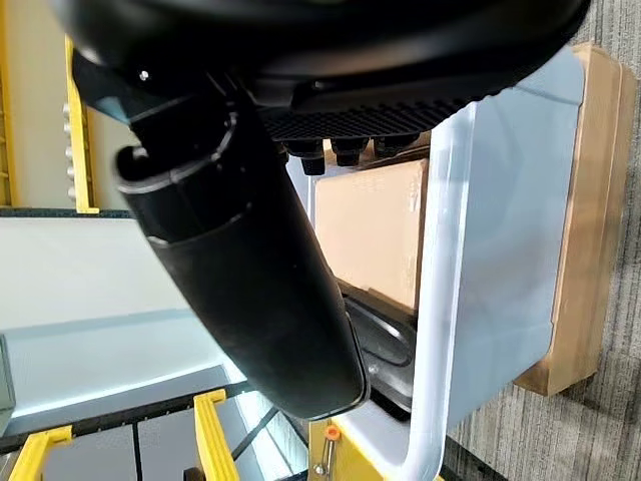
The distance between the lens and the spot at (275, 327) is 6.9 centimetres.
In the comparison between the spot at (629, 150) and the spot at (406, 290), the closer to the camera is the spot at (406, 290).
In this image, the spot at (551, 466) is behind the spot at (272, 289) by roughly 50.5 centimetres.
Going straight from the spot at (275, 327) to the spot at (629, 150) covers 63.1 centimetres.
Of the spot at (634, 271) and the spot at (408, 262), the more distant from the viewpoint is the spot at (634, 271).
